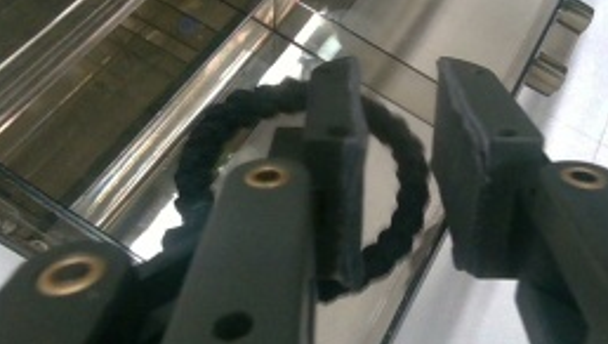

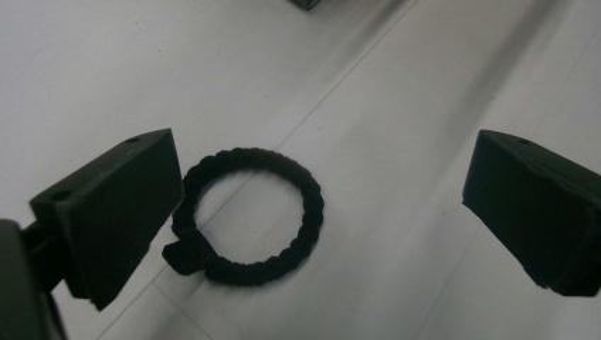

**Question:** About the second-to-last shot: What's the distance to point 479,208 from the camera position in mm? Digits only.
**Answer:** 82

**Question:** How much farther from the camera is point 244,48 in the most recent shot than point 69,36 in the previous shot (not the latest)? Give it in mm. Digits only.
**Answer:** 49

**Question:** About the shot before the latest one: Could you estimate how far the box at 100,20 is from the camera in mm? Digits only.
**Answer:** 110

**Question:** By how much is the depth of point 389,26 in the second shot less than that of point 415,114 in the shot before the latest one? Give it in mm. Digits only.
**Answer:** 50

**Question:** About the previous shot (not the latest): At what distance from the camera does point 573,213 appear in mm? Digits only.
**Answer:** 67

